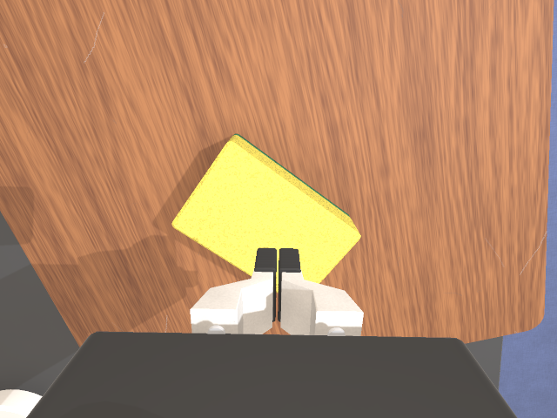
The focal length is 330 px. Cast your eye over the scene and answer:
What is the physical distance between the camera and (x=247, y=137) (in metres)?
0.249

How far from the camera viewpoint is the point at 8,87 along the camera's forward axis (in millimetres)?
235

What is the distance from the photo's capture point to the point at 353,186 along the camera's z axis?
0.264 meters

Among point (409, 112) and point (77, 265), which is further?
point (77, 265)

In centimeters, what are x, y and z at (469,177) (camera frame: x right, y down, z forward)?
(15.0, -2.5, 26.2)

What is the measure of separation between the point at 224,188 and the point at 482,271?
236mm

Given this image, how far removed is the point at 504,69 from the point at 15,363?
48.9 cm

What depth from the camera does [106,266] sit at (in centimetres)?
28.5

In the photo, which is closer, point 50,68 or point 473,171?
point 50,68

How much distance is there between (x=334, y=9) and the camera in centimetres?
22.1

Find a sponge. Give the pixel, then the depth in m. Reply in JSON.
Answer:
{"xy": [264, 213], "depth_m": 0.227}

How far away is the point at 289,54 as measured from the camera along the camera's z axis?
0.230 meters

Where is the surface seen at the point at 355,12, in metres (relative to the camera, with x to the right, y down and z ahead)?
(0.051, -0.131, 0.222)

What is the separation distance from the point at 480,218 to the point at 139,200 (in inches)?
10.94

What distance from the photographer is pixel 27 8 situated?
218mm

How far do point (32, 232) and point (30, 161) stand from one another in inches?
2.39

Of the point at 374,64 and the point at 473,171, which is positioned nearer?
the point at 374,64

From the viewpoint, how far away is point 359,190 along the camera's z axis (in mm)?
265
